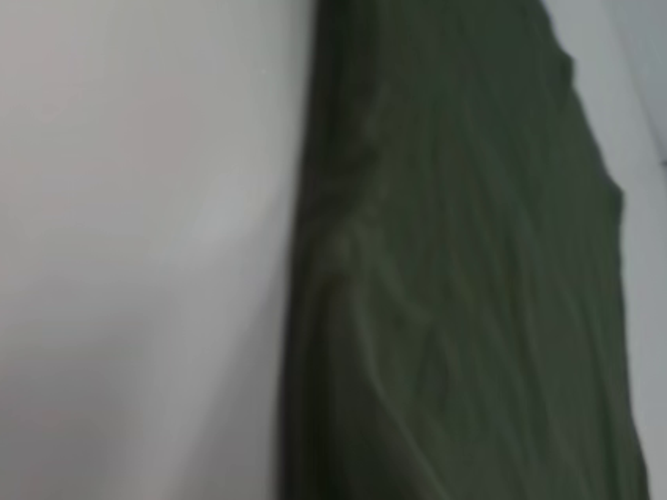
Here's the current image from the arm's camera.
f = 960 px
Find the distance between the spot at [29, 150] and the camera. 19.0 cm
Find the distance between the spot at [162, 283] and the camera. 22.0 cm
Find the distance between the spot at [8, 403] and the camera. 17.1 cm
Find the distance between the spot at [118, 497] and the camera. 19.2 cm
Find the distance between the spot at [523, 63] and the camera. 61.4 cm
